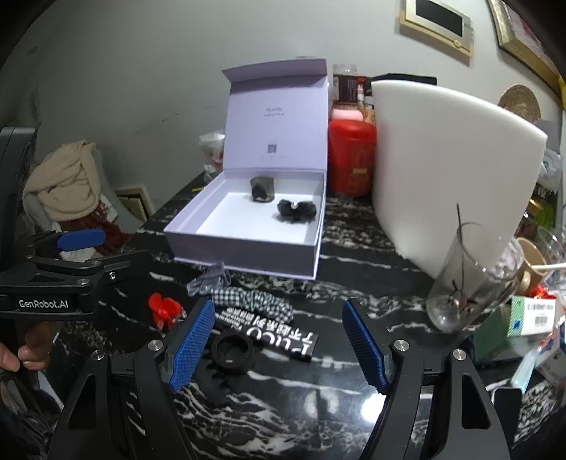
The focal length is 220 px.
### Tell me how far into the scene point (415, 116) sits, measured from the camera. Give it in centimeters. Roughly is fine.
21 cm

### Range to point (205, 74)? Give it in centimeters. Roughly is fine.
51 cm

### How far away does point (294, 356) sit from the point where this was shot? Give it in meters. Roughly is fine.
0.20 m

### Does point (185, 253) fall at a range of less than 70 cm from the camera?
yes

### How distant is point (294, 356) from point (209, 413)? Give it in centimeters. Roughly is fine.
11 cm

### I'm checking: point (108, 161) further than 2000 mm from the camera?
no

